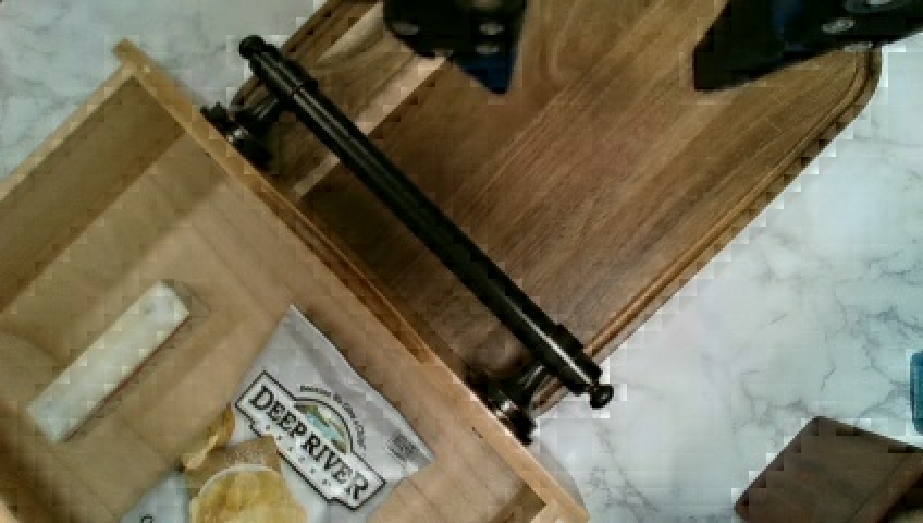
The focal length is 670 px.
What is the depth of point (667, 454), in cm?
45.2
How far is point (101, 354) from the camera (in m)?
0.410
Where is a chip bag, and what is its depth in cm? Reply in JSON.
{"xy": [294, 434], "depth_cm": 40.3}
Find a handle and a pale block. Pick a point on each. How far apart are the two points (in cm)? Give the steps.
Handle: pixel (421, 223), depth: about 38.8 cm
Pale block: pixel (109, 360), depth: about 41.0 cm
Offset in the image plane: about 20.8 cm
Depth offset = 41.0 - 38.8 = 2.2 cm
Distance = sqrt(offset in the image plane^2 + depth offset^2) = sqrt(20.8^2 + 2.2^2) = 20.9 cm
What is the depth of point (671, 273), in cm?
44.6
